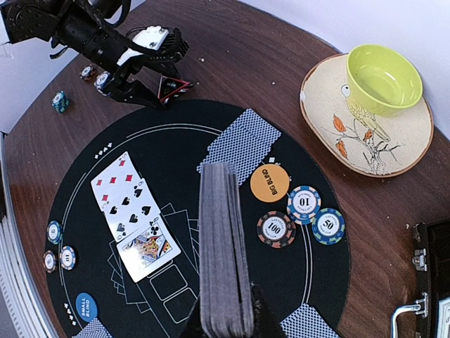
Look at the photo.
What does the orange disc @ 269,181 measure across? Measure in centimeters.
4.8 cm
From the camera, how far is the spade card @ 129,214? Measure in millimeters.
316 mm
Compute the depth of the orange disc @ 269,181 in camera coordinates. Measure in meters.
0.292 m
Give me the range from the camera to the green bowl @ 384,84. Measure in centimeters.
28.3 cm
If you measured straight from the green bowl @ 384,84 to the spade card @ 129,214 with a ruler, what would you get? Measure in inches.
16.4 in
